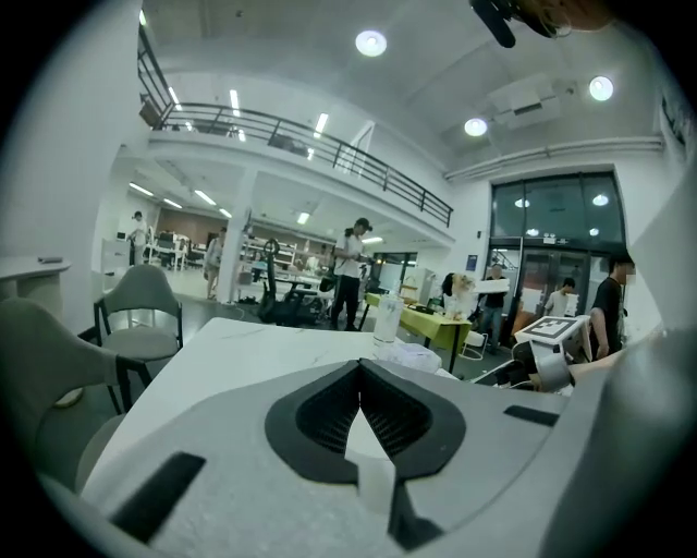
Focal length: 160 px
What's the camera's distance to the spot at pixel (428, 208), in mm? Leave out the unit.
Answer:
4363
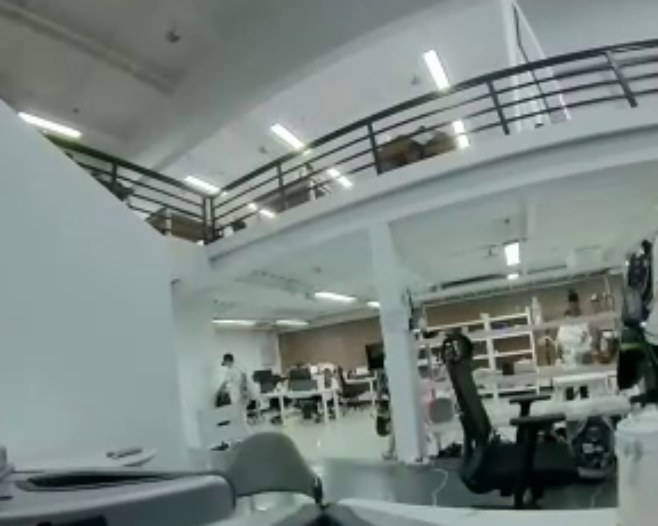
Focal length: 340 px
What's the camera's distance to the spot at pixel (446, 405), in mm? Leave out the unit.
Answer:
2966
